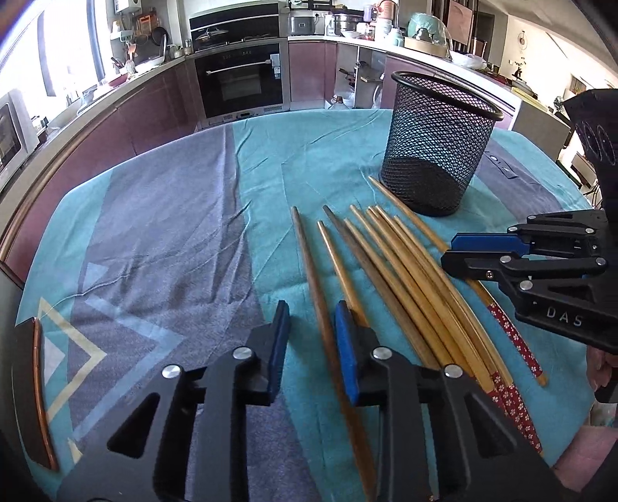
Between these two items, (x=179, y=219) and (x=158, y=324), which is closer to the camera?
(x=158, y=324)

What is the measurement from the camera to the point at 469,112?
101mm

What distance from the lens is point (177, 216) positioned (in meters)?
0.174

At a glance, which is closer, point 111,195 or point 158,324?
point 158,324

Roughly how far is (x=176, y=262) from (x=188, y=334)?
0.178 ft

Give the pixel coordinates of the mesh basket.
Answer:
(437, 150)

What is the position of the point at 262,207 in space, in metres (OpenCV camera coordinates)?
(-0.037, -0.032, 0.178)

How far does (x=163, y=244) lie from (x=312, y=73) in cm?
234.8

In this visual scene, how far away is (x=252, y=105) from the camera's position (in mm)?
1946

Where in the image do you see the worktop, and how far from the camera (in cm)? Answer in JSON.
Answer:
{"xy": [173, 239], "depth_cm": 16.0}

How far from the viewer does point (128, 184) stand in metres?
0.204

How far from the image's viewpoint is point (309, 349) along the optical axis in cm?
11.5

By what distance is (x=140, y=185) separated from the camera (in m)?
0.202

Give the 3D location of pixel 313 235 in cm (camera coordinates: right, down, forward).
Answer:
(0.2, -0.9, 16.2)

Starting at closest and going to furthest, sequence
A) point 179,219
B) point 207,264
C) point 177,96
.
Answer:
point 207,264, point 179,219, point 177,96

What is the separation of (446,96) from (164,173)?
0.849 feet

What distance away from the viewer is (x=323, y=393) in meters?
0.101

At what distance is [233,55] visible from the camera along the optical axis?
4.867 feet

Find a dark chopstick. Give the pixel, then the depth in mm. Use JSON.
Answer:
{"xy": [315, 285], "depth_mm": 135}

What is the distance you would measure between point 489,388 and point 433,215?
0.136 meters
